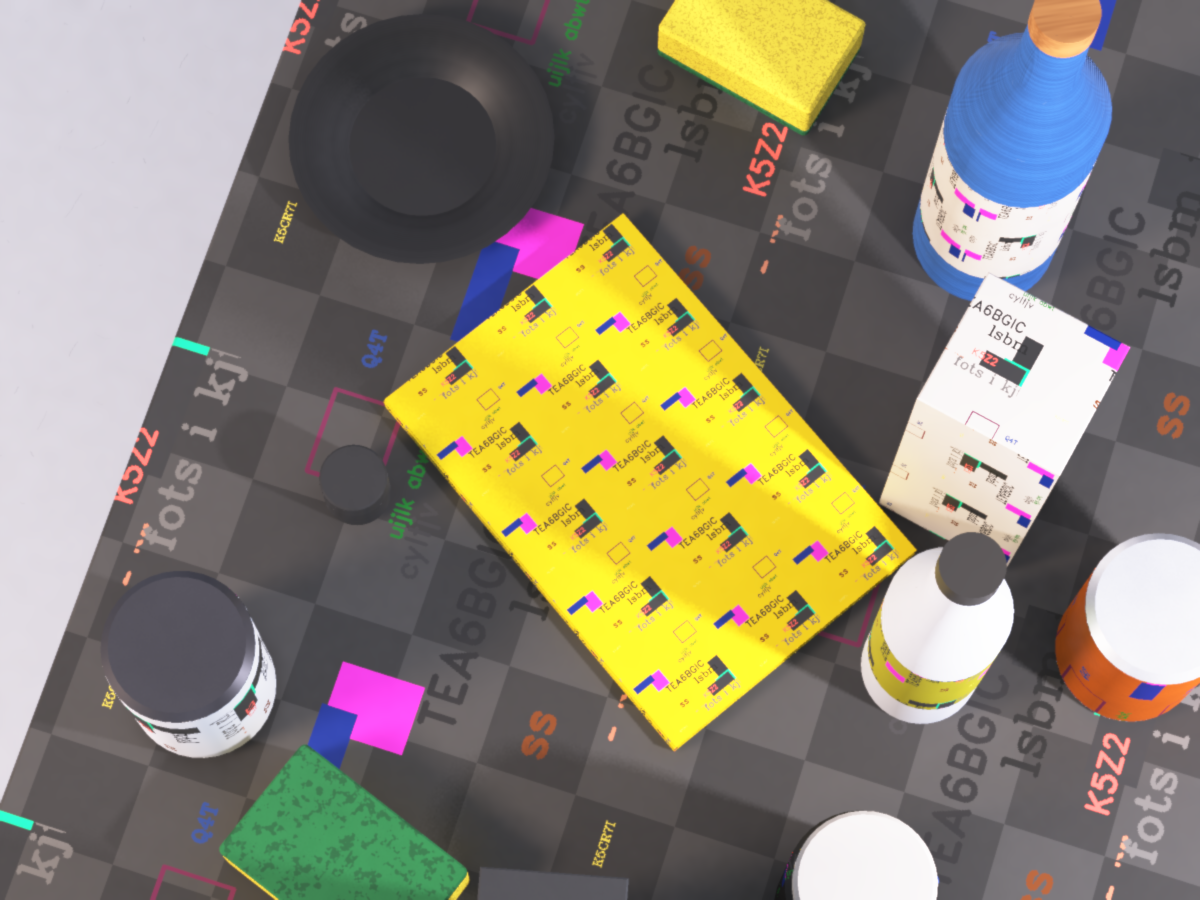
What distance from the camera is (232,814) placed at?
1.587 metres

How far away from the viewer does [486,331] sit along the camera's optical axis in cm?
164.3

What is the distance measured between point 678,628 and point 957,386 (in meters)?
0.238

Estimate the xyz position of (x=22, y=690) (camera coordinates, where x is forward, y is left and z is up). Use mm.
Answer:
(2368, 435, -181)

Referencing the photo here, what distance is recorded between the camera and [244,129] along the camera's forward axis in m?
2.484

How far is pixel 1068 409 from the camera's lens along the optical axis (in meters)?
1.437

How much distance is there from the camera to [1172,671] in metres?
1.496

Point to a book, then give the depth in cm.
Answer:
(649, 480), 162.3 cm

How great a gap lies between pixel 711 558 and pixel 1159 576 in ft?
0.773

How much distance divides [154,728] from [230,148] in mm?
1029

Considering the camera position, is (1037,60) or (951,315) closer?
(1037,60)

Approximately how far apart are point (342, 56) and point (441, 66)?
0.053m

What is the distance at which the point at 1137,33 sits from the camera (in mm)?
1698

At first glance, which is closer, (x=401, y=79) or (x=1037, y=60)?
(x=1037, y=60)

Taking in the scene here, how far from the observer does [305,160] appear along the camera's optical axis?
1662mm

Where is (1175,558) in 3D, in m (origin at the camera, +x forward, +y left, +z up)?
(1.510, -0.276, -0.052)

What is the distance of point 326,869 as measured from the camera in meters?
1.546

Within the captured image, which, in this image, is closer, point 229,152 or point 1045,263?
point 1045,263
